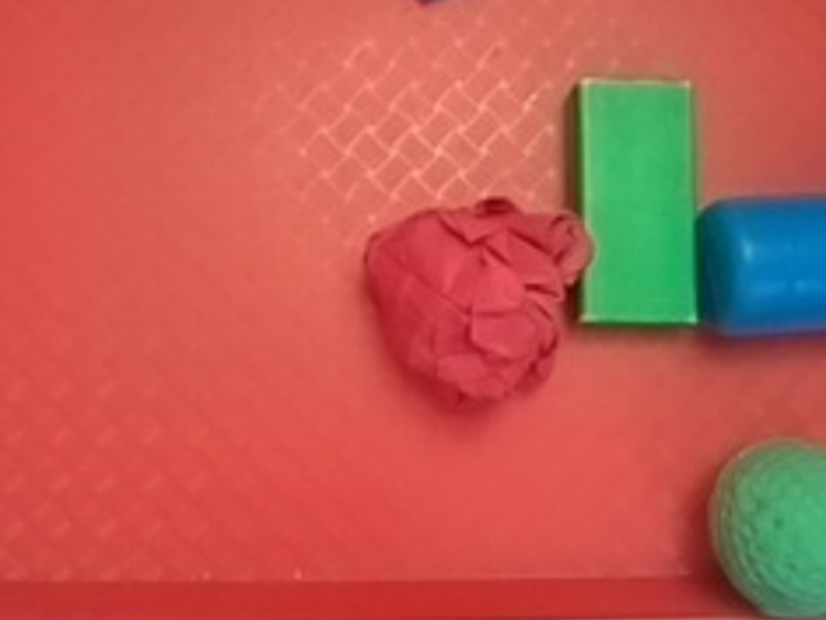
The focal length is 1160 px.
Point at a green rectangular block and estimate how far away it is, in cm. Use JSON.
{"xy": [638, 204], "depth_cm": 29.5}
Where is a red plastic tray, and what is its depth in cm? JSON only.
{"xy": [22, 310], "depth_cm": 30.2}
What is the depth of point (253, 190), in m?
0.307
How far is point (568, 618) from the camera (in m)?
0.278
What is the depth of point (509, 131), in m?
0.310
